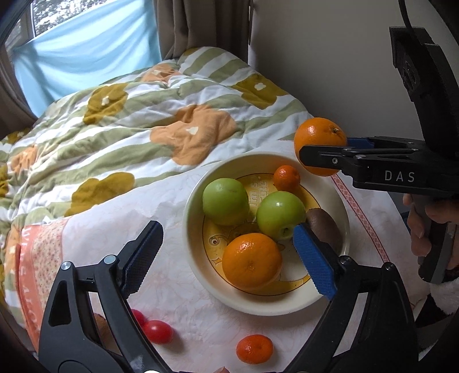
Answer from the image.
The width across the green apple near (225, 198) works out to 5 centimeters.
The distance between the lens and the small red tomato near (136, 314) is 13 centimeters.
